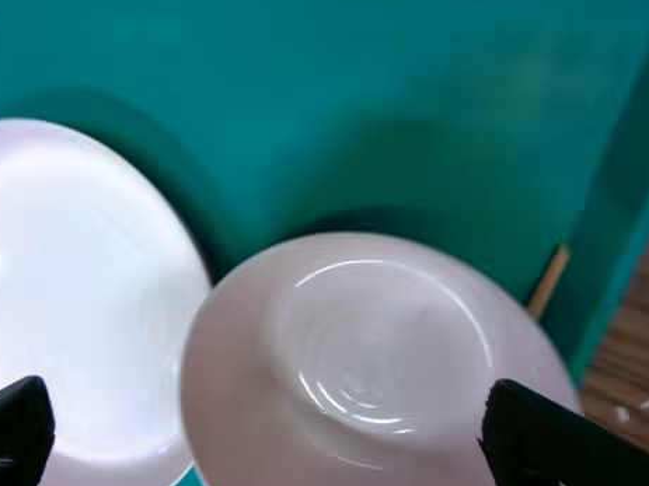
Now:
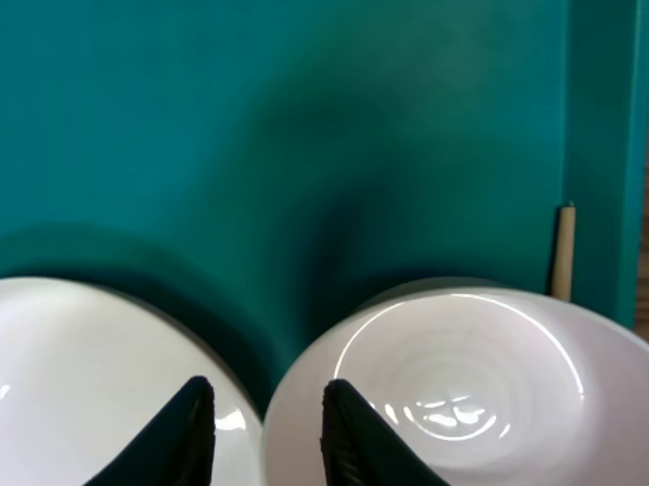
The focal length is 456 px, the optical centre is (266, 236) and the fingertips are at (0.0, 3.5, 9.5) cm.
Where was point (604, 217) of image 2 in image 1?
[600, 261]
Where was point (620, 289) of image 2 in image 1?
[588, 330]
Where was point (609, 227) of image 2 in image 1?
[601, 271]
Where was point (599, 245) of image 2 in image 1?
[584, 285]
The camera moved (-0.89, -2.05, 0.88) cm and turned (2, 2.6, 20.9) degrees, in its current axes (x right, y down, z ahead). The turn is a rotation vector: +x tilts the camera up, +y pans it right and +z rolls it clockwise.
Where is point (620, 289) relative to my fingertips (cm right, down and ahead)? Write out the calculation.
Same point in image 1: (588, 330)
Lens distortion: small
Corrected for the turn = (588, 330) rotated by (-2, -2.6, -20.9) degrees = (574, 229)
Shift in y = 229 - 289 = -60 px
Pixels from centre = 229 - 236 = -7 px
Depth = (focal length * move down - pixels from centre * move ahead) / shift = (456 * (-2.05) - (-7) * 0.88) / (-60) = (-934.8 - (-6.16)) / (-60) = -928.64 / (-60) = 15.5 cm
Right of the camera ~ 12.2 cm
Down from the camera ~ 1.8 cm
Offset = (right, down, depth) - fingertips = (12.2, 1.8, 15.5) - (0.0, 3.5, 9.5) = (12.2, -1.7, 6.0) cm
Would the fingertips close on that exact spot? no
